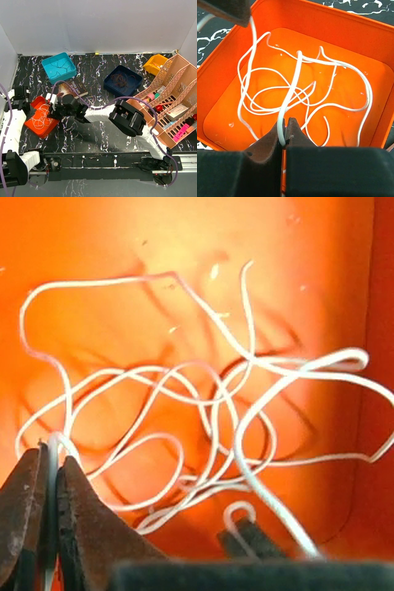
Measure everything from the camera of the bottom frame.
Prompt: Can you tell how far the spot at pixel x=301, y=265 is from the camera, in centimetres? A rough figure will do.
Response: Approx. 24 centimetres.

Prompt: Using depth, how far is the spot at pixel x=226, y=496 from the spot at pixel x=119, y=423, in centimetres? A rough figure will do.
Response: Approx. 6 centimetres.

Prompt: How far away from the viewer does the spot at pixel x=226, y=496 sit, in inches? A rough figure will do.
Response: Approx. 11 inches.

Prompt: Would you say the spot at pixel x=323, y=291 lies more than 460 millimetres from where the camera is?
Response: No.

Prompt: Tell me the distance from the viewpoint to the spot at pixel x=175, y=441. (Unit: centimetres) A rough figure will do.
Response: Approx. 25 centimetres.

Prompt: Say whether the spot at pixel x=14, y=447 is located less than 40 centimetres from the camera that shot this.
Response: Yes.

